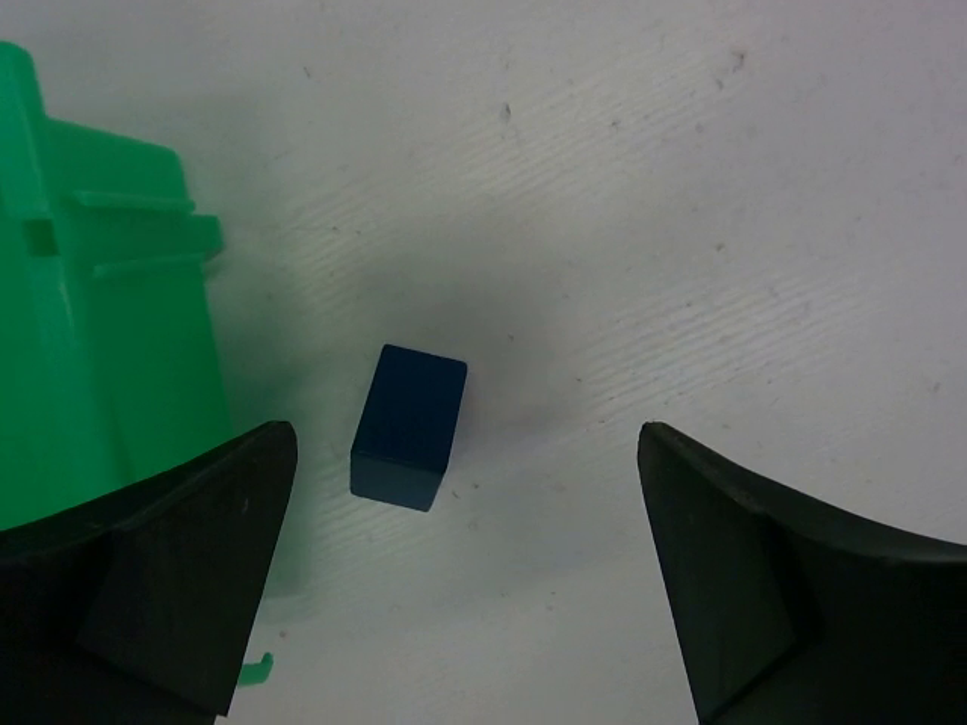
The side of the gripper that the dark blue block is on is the left.
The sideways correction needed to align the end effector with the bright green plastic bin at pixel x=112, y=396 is 7.5 centimeters left.
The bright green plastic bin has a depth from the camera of 12.7 centimeters.
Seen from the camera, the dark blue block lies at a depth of 18.0 centimeters.
